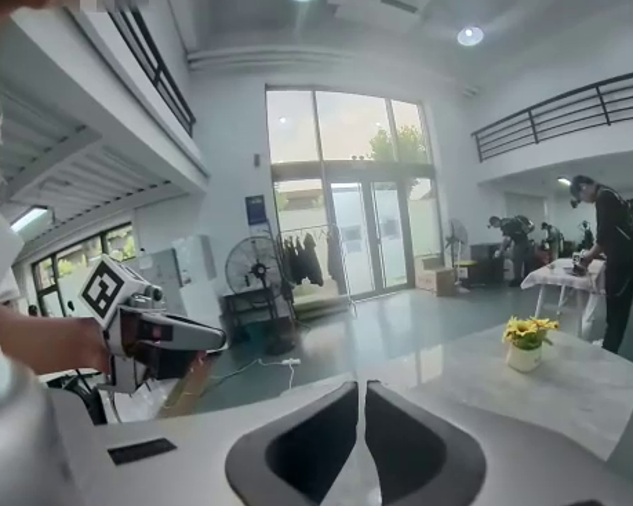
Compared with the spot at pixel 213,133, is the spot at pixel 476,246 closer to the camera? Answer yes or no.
No.

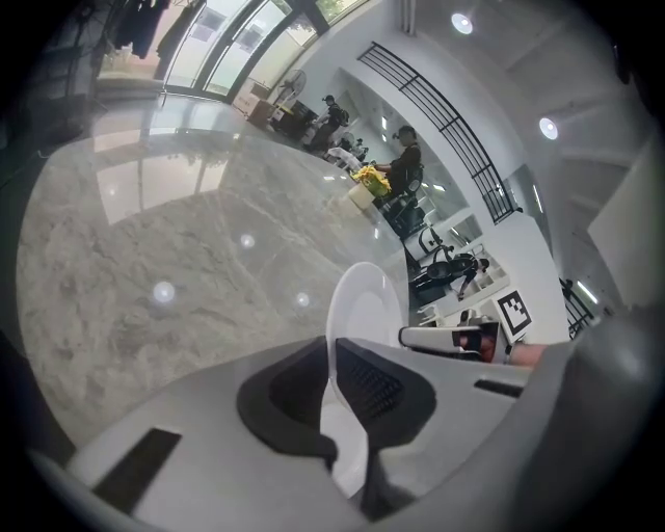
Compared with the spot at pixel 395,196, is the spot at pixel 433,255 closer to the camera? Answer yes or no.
No.

